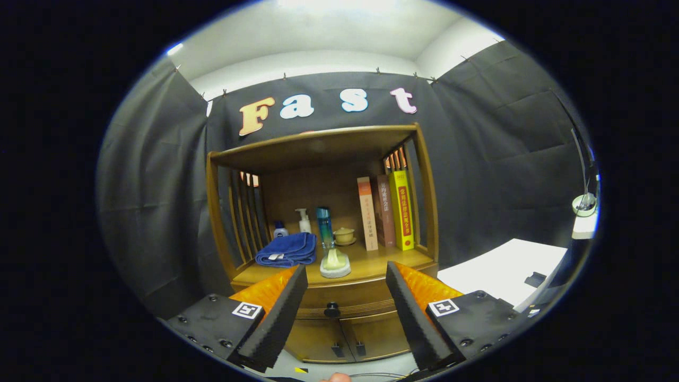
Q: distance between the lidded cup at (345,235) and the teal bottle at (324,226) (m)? roughly 0.099 meters
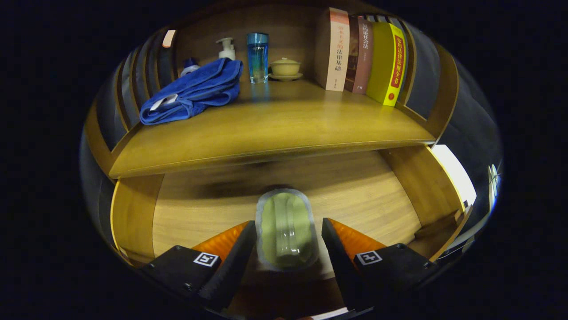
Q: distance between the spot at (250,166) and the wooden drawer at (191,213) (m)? roughly 0.151 meters
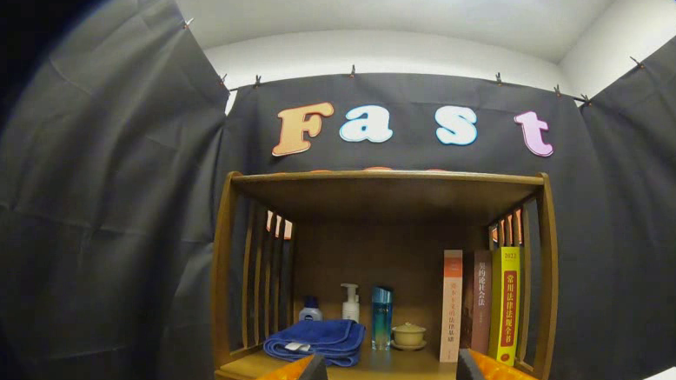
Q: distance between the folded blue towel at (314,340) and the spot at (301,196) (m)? roughly 0.374 meters
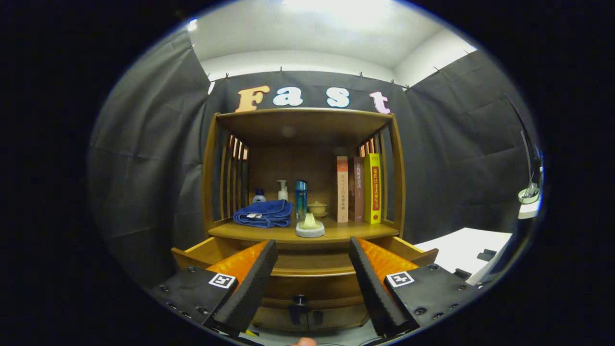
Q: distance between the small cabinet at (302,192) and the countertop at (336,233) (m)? roughly 0.336 meters
